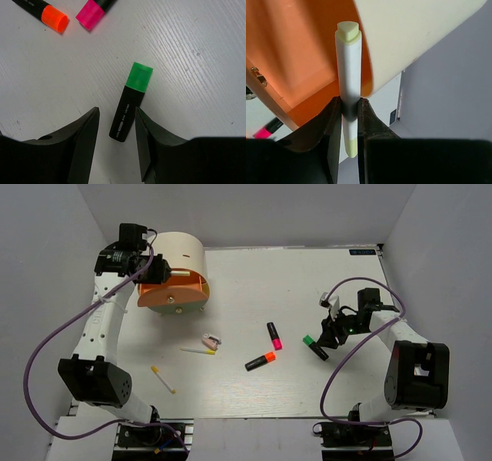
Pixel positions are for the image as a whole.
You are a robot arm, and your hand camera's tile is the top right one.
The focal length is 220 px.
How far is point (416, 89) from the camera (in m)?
0.779
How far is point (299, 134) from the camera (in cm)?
8.4
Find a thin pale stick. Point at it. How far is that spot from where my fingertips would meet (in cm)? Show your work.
Where the fingertips would meet: pixel (350, 102), depth: about 14.9 cm
Thin pale stick: pixel (349, 67), depth: about 12.0 cm
Forward = object depth - fingertip depth = 12.0 - 14.9 = -2.9 cm
Right of the fingertips: about 0.0 cm
Down from the fingertips: about -2.2 cm
Distance = sqrt(forward^2 + right^2 + down^2) = sqrt((-2.9)^2 + 0.0^2 + (-2.2)^2) = 3.6 cm
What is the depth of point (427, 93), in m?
0.738
